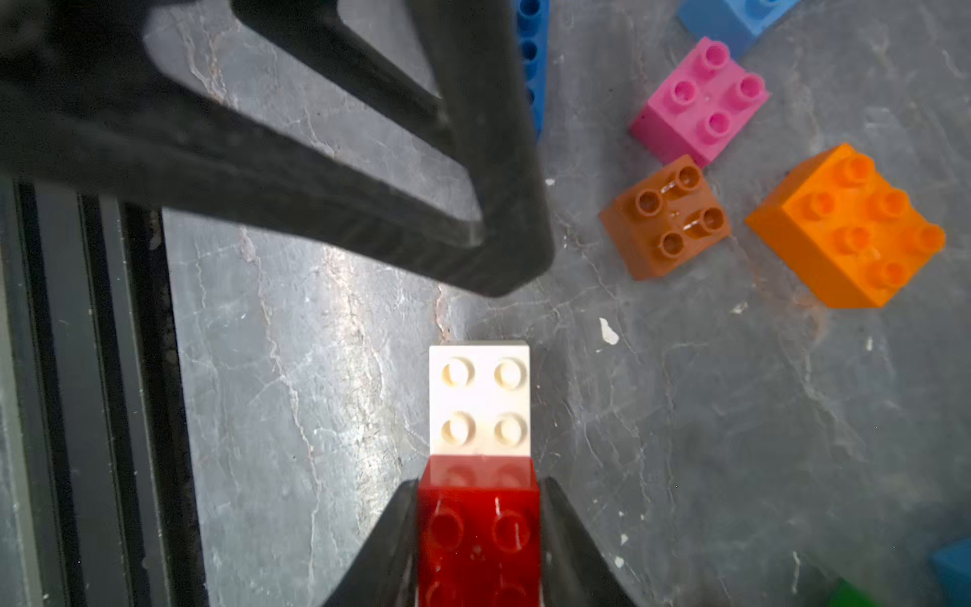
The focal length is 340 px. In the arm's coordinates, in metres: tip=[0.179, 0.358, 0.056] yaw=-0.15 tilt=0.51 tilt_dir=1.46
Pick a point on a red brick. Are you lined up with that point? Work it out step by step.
Red brick: at (477, 530)
Going straight down, the gripper lands at: (478, 496)
Offset right in the picture ≈ -0.001 m
Offset up in the picture ≈ -0.003 m
Picture right, in the arm's axes = (cos(yaw), sin(yaw)) = (cos(-0.15), sin(-0.15)) = (0.989, -0.149)
Picture up, in the arm's axes = (-sin(yaw), cos(yaw)) = (0.149, 0.989)
Move = offset right × picture right + offset up × picture up = -0.001 × (0.989, -0.149) + (-0.003) × (0.149, 0.989) = (-0.001, -0.003) m
Target = tip + move = (0.179, 0.358) + (-0.001, -0.003) = (0.178, 0.355) m
Distance to move = √((-0.001)² + (-0.003)²) = 0.003 m
Lined up (within 0.02 m)? 0.003 < 0.02, so yes
